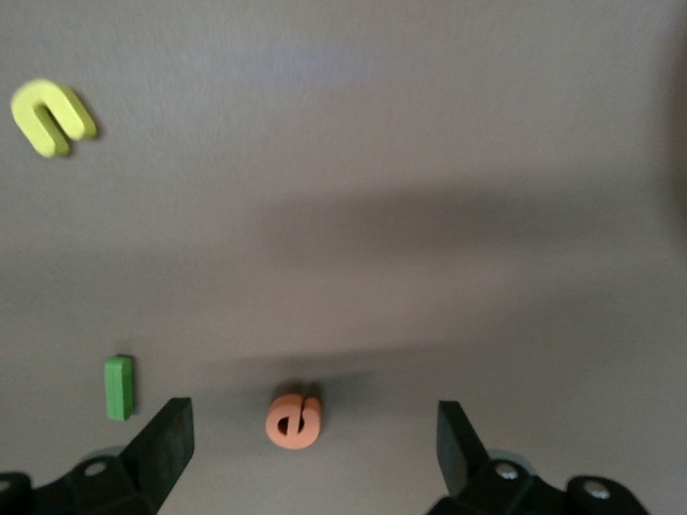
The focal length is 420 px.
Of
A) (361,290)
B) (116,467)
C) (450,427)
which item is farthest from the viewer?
(361,290)

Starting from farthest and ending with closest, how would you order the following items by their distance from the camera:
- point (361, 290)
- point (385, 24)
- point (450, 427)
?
point (361, 290)
point (385, 24)
point (450, 427)

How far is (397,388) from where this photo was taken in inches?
7.68

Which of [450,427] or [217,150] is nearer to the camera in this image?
[450,427]

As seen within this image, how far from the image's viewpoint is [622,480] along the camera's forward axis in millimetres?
206

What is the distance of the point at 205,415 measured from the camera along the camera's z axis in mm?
201

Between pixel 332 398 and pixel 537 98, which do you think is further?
pixel 332 398

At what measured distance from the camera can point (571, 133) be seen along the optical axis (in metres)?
0.164

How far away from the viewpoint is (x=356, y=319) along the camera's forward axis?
0.611 ft

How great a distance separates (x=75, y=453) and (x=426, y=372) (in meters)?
0.180

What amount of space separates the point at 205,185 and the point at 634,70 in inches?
6.87

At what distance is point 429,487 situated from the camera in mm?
209

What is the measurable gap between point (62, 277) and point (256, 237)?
3.51 inches

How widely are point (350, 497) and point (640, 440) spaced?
0.476 feet

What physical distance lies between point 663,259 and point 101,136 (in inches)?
9.49

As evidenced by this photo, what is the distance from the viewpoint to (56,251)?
17.9 centimetres

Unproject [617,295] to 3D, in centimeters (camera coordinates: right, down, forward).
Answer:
(12.0, 1.6, 18.1)

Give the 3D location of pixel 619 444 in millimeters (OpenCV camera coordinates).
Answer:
(134, 91, 201)

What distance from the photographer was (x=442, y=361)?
19.1cm

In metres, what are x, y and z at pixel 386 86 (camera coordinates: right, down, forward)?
(0.016, -0.067, 0.161)

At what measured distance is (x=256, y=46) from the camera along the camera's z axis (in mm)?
157

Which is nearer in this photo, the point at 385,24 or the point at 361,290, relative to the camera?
the point at 385,24

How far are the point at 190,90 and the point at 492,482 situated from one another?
16.6 centimetres
